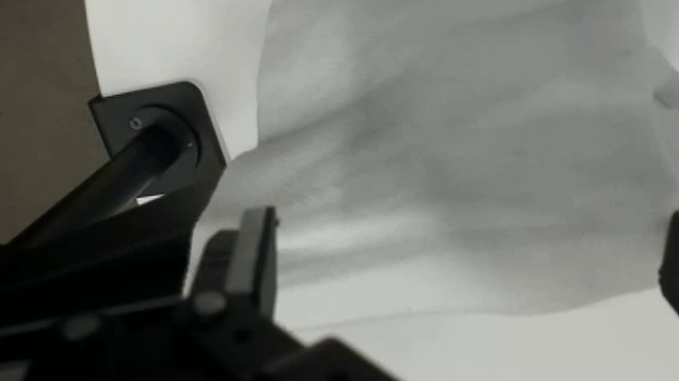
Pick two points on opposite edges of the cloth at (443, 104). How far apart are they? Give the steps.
Actual span ≈ 14.4 cm
Edges: (212, 198), (644, 24)
Span in pixels = √((644 − 212)² + (198 − 24)²) = 466 px
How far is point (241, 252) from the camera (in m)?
0.14
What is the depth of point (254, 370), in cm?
9.8
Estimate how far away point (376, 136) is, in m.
0.21
